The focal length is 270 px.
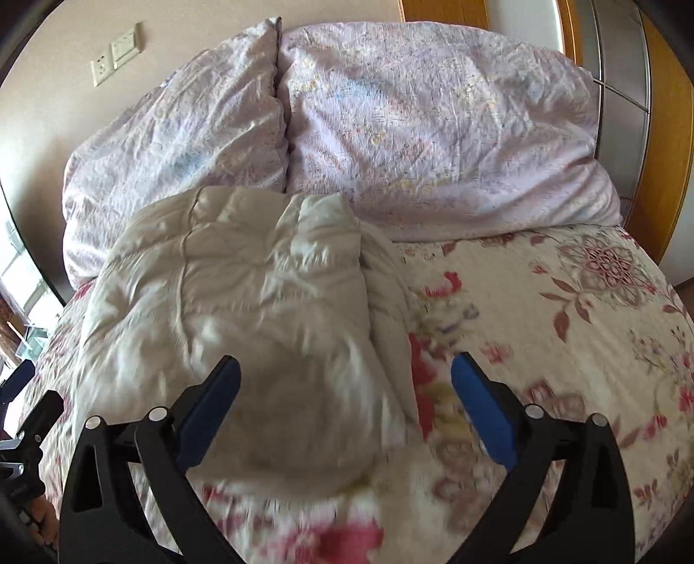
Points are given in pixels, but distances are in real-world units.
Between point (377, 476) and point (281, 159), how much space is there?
37.0 centimetres

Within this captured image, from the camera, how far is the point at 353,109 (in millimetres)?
287

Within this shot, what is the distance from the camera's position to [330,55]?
0.871ft

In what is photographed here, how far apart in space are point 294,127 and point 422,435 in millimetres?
385

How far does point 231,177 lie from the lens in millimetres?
312

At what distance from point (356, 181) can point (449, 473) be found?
1.030 feet

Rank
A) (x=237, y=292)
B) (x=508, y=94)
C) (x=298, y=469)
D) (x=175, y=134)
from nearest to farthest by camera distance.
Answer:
(x=298, y=469)
(x=237, y=292)
(x=508, y=94)
(x=175, y=134)

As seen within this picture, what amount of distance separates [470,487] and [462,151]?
0.34 meters

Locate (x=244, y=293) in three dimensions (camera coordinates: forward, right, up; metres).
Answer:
(0.159, -0.063, -0.007)

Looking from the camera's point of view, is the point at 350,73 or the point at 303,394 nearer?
the point at 303,394

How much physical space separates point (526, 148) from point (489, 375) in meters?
0.29

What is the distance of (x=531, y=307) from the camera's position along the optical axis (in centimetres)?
22.1

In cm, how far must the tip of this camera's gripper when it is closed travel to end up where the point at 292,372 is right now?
3.1

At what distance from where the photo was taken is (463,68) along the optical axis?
0.24 m

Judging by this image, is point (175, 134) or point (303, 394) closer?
point (303, 394)

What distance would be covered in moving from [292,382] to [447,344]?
141 mm

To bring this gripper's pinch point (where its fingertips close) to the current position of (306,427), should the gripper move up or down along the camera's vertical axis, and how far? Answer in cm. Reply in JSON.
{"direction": "down", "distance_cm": 4.0}

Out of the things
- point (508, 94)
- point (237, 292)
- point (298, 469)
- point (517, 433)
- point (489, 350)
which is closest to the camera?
point (517, 433)

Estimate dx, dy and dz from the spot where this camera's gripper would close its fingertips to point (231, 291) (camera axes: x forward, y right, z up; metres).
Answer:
(0.030, -0.074, 0.030)

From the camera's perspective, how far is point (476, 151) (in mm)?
271

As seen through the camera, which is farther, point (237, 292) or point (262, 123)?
point (262, 123)

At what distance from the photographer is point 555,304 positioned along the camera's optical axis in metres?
0.22

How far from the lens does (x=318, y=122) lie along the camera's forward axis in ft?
1.00

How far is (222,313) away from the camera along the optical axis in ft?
0.48

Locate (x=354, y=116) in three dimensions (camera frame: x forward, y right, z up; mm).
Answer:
(289, 11, 208)

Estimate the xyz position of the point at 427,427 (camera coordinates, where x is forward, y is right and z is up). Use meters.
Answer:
(0.164, 0.059, -0.103)

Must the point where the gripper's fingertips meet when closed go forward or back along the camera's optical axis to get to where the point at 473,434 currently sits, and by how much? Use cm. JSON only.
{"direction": "forward", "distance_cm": 2.2}
